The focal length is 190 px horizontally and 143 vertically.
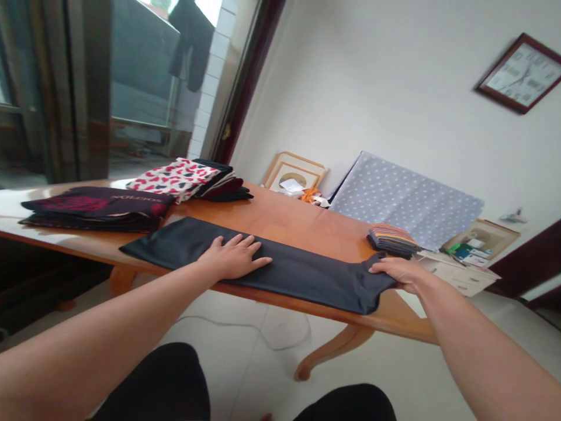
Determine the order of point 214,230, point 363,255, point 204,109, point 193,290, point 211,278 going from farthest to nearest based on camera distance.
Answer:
point 204,109 → point 363,255 → point 214,230 → point 211,278 → point 193,290

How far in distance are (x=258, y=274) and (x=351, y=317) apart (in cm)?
24.0

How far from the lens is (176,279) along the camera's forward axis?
0.945ft

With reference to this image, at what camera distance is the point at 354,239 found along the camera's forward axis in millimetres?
761

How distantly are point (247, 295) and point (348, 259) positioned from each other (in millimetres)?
335

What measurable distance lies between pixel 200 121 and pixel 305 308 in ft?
5.509

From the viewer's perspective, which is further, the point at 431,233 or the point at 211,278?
the point at 431,233

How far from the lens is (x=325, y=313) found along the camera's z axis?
374 millimetres

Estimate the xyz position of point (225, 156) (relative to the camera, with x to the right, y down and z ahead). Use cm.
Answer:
(-39.5, -54.0, 154.9)

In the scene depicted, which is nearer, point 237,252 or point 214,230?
point 237,252

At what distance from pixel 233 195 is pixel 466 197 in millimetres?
1860

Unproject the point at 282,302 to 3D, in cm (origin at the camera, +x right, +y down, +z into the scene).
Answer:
(0.7, 25.3, 38.0)

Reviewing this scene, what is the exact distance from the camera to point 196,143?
157.9 cm

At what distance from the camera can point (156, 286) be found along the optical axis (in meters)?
0.272

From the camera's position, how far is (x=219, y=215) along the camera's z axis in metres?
0.664

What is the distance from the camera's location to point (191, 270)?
0.309 meters

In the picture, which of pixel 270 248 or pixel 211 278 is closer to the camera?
pixel 211 278

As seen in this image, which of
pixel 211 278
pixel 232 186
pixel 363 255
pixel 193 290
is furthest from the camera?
pixel 232 186

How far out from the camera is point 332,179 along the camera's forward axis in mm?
1667

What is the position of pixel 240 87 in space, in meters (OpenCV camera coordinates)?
(-0.230, -1.020, 1.288)

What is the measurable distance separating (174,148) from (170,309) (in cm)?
187.0

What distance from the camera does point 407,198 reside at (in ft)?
4.763

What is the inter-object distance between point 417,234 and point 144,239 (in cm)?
199.5
